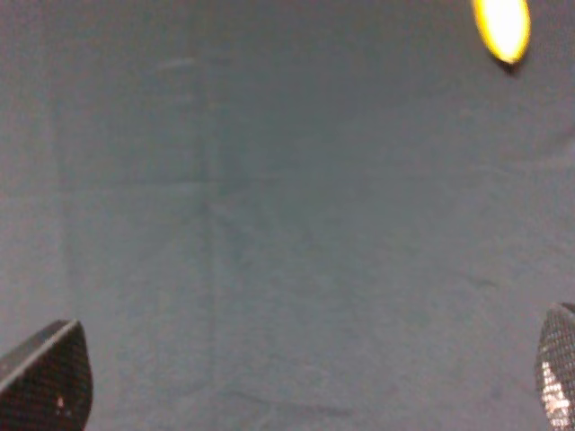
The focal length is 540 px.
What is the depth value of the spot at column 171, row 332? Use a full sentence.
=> The distance between the lens and the spot at column 171, row 332 is 34.4 cm.
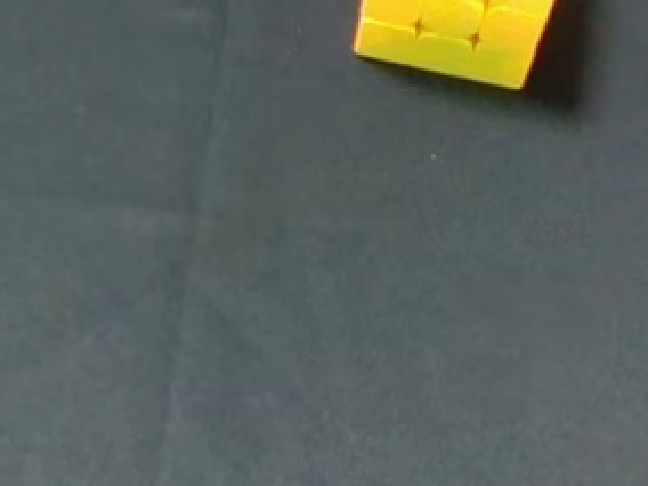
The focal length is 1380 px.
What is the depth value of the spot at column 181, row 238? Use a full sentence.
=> The distance between the lens and the spot at column 181, row 238 is 40.7 cm.
